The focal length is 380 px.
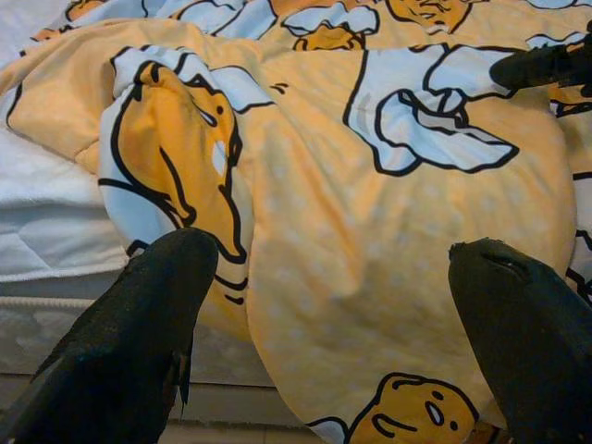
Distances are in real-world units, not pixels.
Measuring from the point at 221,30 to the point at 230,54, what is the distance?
0.12 m

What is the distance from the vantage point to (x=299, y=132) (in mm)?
320

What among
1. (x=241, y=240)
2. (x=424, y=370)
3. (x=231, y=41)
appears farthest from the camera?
(x=231, y=41)

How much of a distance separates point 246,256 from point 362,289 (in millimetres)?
88

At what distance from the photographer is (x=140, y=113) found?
0.29m

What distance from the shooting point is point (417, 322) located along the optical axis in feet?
0.97

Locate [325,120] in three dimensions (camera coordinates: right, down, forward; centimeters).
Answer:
(2.5, -9.6, 34.9)

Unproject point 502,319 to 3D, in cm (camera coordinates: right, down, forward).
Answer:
(4.2, 2.0, 7.7)

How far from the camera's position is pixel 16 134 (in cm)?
41.5

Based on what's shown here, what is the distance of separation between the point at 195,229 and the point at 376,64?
0.39 metres

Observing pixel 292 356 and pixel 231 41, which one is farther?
pixel 231 41

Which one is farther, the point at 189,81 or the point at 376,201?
the point at 189,81

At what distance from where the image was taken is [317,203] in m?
0.28

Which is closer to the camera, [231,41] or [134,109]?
[134,109]

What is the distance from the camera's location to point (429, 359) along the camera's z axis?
31.9 cm

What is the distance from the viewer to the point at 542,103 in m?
0.34

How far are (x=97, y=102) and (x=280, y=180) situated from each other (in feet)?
0.67

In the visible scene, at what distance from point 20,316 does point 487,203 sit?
48.8 centimetres

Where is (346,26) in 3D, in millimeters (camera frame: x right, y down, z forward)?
(65, -266, 503)

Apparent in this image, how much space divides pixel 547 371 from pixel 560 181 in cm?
28.9

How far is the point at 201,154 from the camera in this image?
28.2 centimetres

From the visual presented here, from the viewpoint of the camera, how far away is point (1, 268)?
377 mm

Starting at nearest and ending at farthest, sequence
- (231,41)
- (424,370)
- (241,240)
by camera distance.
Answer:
(241,240)
(424,370)
(231,41)
